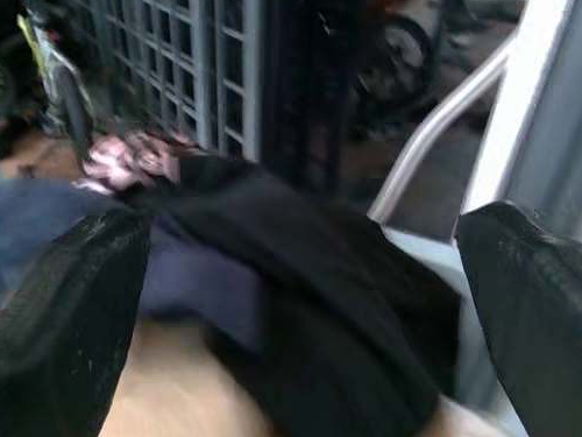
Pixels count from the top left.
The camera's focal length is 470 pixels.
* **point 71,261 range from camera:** 7.1 cm
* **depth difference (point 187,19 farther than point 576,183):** 61.3 cm
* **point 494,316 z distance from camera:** 9.2 cm
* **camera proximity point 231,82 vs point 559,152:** Point 559,152
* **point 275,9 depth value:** 99.1 cm
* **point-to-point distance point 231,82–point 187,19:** 20.7 cm
